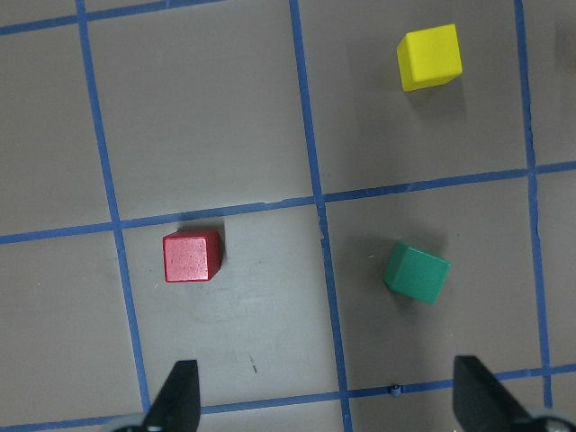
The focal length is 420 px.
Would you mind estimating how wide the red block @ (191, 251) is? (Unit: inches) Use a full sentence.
A gripper closing on the red block @ (191, 251) needs an opening of about 2.4in.
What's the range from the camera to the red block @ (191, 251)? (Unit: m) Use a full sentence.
The estimated depth of the red block @ (191, 251) from the camera is 0.436m.
